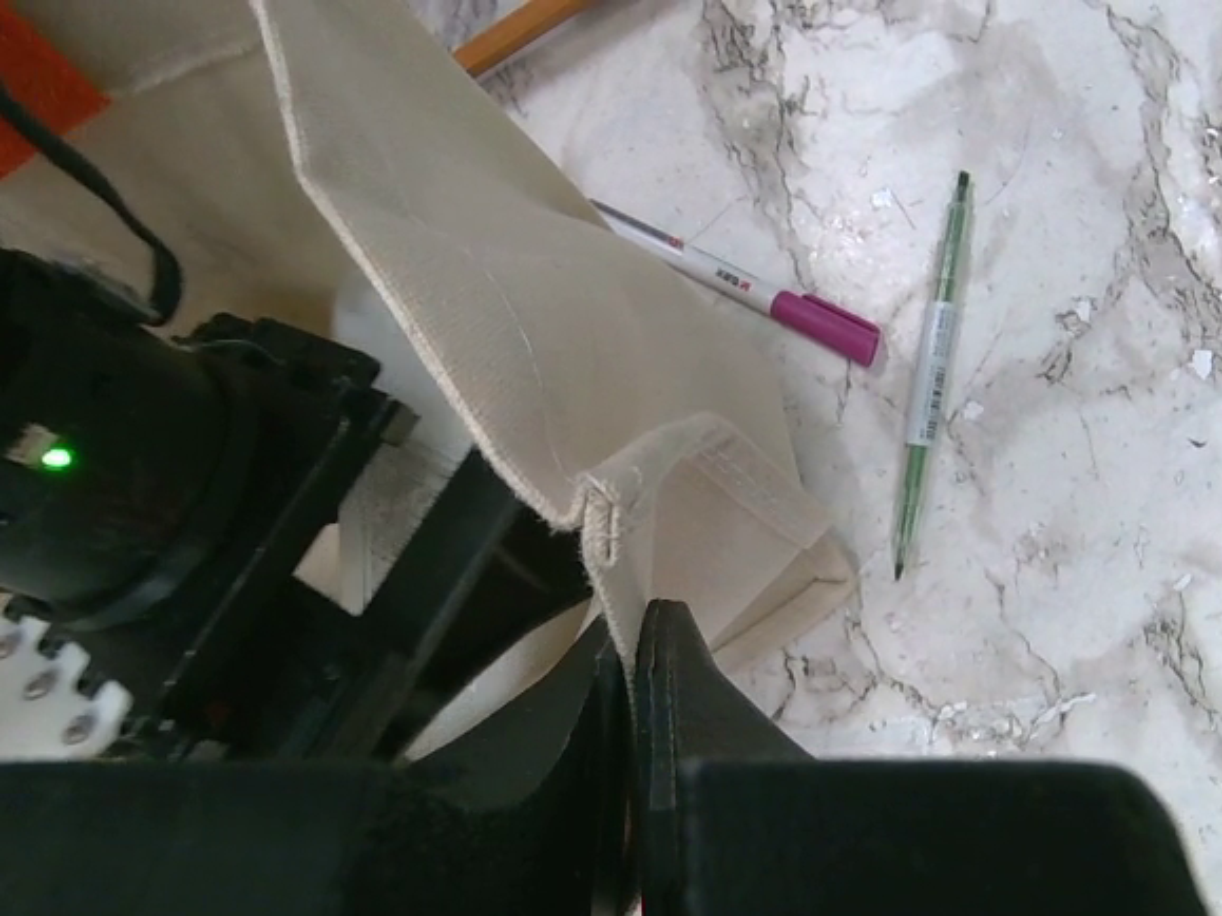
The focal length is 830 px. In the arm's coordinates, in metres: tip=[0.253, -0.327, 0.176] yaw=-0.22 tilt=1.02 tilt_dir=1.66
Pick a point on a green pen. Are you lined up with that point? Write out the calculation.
Green pen: at (940, 326)
Going straight down, the gripper lands at: (858, 601)
Error right in the image ~ 0.033 m
Error up in the image ~ 0.091 m
Image right, in the arm's axes = (cos(yaw), sin(yaw)) = (cos(-0.22), sin(-0.22)) = (0.976, -0.218)
Image up, in the arm's axes = (-sin(yaw), cos(yaw)) = (0.218, 0.976)
Move = error right * image right + error up * image up = 0.033 * (0.976, -0.218) + 0.091 * (0.218, 0.976) = (0.052, 0.082) m
New position = tip + move = (0.253, -0.327) + (0.052, 0.082) = (0.305, -0.245) m
Distance to move = sqrt(0.052**2 + 0.082**2) = 0.097 m
Lined up (within 0.02 m)? 0.097 >= 0.02, so no
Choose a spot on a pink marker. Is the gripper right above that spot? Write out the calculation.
Pink marker: at (809, 315)
Going straight down, the gripper lands at: (858, 601)
Error right in the image ~ -0.012 m
Error up in the image ~ 0.101 m
Image right, in the arm's axes = (cos(yaw), sin(yaw)) = (cos(-0.22), sin(-0.22)) = (0.976, -0.218)
Image up, in the arm's axes = (-sin(yaw), cos(yaw)) = (0.218, 0.976)
Move = error right * image right + error up * image up = -0.012 * (0.976, -0.218) + 0.101 * (0.218, 0.976) = (0.010, 0.101) m
New position = tip + move = (0.253, -0.327) + (0.010, 0.101) = (0.263, -0.226) m
Distance to move = sqrt(0.010**2 + 0.101**2) = 0.101 m
Lined up (within 0.02 m)? 0.101 >= 0.02, so no
